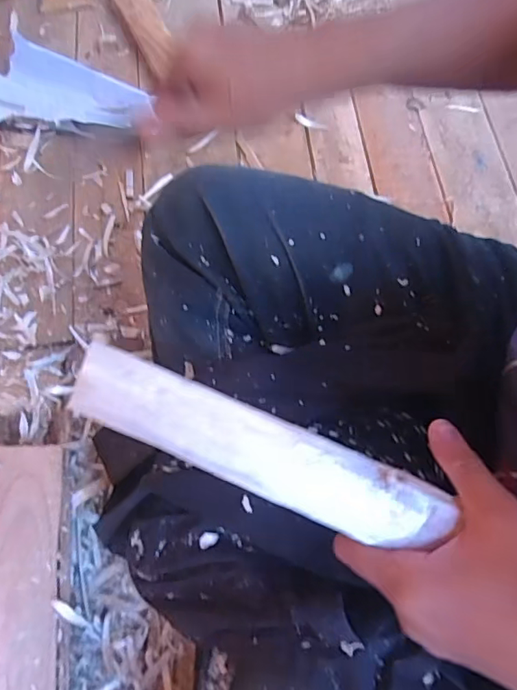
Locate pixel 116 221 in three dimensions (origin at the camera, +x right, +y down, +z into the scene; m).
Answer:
(-0.177, -0.155, 0.616)

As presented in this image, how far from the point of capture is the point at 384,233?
42.2cm

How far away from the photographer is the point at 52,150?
62.5 cm

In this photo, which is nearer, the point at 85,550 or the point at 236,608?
the point at 236,608

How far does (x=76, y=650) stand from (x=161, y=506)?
0.207m

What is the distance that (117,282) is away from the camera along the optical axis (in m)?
0.587

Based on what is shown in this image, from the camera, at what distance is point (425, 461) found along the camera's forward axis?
14.75 inches

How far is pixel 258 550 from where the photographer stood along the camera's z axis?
1.149 ft

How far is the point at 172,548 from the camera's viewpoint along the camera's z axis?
1.210 feet

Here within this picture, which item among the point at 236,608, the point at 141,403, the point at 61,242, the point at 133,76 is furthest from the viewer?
the point at 133,76

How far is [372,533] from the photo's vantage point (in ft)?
0.919

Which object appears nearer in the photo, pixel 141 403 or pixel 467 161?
pixel 141 403

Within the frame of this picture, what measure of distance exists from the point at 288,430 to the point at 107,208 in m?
0.455

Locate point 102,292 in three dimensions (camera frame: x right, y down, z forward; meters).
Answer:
(-0.182, -0.063, 0.582)

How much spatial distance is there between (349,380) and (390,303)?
76 mm

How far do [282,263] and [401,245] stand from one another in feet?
0.336

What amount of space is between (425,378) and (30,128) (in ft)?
1.862

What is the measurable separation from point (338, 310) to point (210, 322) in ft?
0.324

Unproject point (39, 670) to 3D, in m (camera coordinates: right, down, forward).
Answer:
(-0.179, 0.260, 0.427)

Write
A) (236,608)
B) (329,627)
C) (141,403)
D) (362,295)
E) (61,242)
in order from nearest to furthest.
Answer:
(141,403) → (329,627) → (236,608) → (362,295) → (61,242)

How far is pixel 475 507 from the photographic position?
0.863 feet

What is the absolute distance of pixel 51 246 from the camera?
59.6 cm

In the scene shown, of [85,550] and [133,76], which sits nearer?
[85,550]
